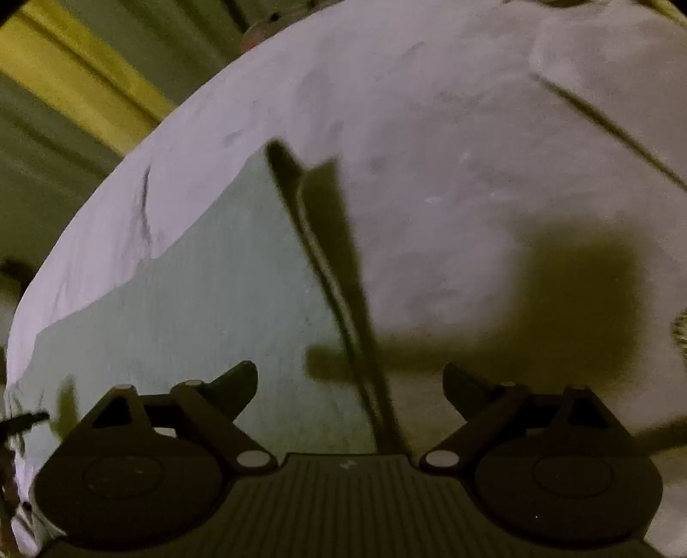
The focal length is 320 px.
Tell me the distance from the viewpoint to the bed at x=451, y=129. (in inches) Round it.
7 in
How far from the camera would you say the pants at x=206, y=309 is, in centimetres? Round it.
22 cm
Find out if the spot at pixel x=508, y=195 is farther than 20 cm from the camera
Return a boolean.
false
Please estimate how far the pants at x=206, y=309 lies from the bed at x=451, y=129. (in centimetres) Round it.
21 cm
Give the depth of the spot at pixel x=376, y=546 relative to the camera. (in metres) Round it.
0.04 m
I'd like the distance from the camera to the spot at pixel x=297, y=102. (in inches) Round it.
10 in
